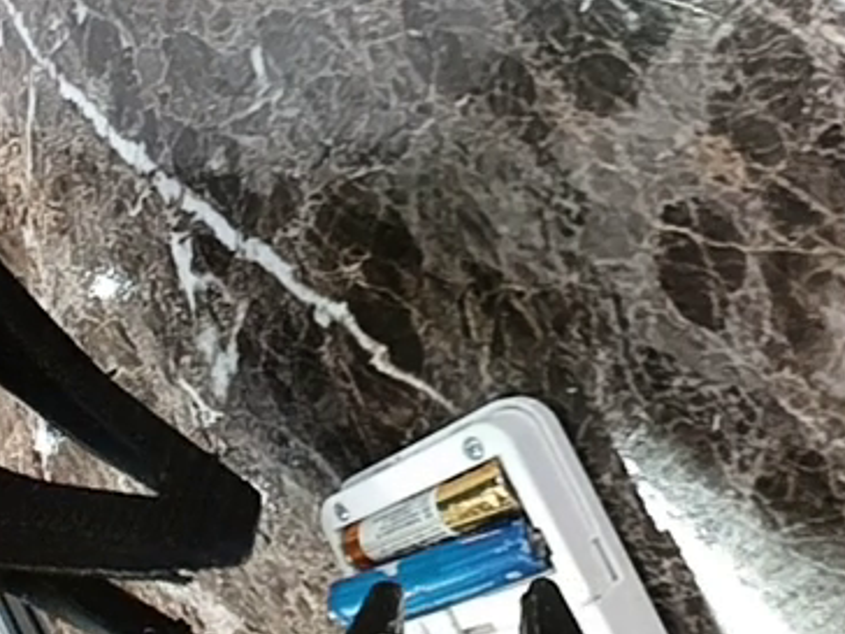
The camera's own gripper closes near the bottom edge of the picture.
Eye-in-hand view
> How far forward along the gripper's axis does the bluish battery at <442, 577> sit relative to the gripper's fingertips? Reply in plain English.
Around 2.4 centimetres to go.
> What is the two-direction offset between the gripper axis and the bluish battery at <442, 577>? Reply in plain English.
It's 0.3 centimetres to the left and 2.3 centimetres down.
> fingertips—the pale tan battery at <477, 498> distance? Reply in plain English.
3.3 centimetres from the fingertips.
